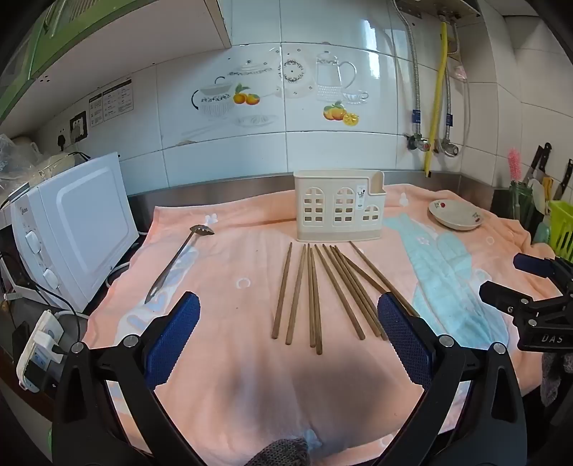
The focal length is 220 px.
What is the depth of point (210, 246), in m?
0.455
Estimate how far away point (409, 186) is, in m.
0.587
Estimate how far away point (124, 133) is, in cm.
43.5
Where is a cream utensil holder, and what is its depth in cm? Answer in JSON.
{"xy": [338, 206], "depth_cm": 42.7}
